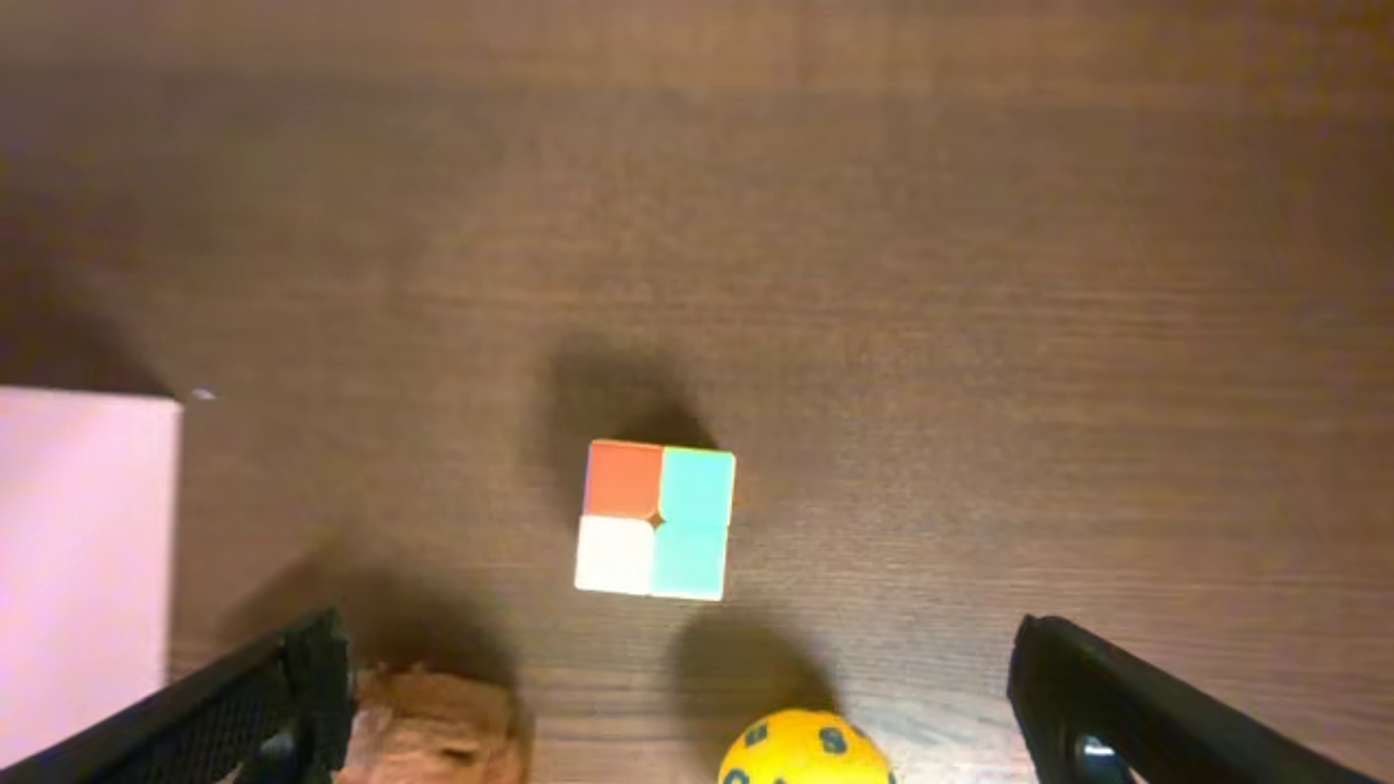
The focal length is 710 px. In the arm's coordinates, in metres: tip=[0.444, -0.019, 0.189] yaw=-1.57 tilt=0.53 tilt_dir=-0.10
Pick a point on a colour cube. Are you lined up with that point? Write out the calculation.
Colour cube: pixel (656, 515)
Spot straight below the gripper: (664, 535)
Error right in the picture ≈ -0.003 m
Error up in the picture ≈ 0.006 m
Picture right, in the arm's axes = (cos(yaw), sin(yaw)) = (cos(-1.57), sin(-1.57)) = (0.001, -1.000)
Picture up, in the arm's axes = (-sin(yaw), cos(yaw)) = (1.000, 0.001)
Move = error right * picture right + error up * picture up = -0.003 * (0.001, -1.000) + 0.006 * (1.000, 0.001) = (0.006, 0.003) m
Target = tip + move = (0.444, -0.019) + (0.006, 0.003) = (0.450, -0.016) m
Distance to move = sqrt(0.006^2 + 0.003^2) = 0.007 m
Lined up (within 0.02 m)? 0.007 < 0.02, so yes
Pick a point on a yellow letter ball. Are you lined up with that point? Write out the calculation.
Yellow letter ball: pixel (800, 748)
Spot straight below the gripper: (664, 535)
Error right in the picture ≈ 0.047 m
Error up in the picture ≈ -0.072 m
Picture right, in the arm's axes = (cos(yaw), sin(yaw)) = (cos(-1.57), sin(-1.57)) = (0.001, -1.000)
Picture up, in the arm's axes = (-sin(yaw), cos(yaw)) = (1.000, 0.001)
Move = error right * picture right + error up * picture up = 0.047 * (0.001, -1.000) + (-0.072) * (1.000, 0.001) = (-0.072, -0.047) m
Target = tip + move = (0.444, -0.019) + (-0.072, -0.047) = (0.372, -0.066) m
Distance to move = sqrt((-0.072)^2 + (-0.047)^2) = 0.086 m
Lined up (within 0.02 m)? 0.086 >= 0.02, so no
